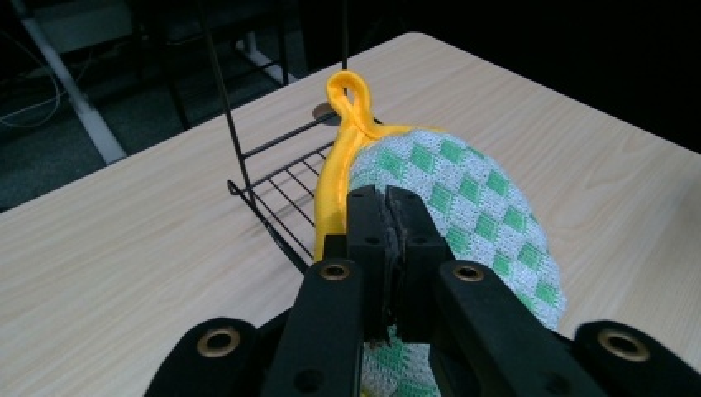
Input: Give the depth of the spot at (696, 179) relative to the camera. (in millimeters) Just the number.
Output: 364
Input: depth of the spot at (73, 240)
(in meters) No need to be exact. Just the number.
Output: 0.30
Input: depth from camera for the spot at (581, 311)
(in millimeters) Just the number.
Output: 267
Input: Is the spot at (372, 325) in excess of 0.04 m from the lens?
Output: Yes
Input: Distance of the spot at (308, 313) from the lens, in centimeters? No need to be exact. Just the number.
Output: 6
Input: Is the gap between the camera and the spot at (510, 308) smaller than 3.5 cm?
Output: No
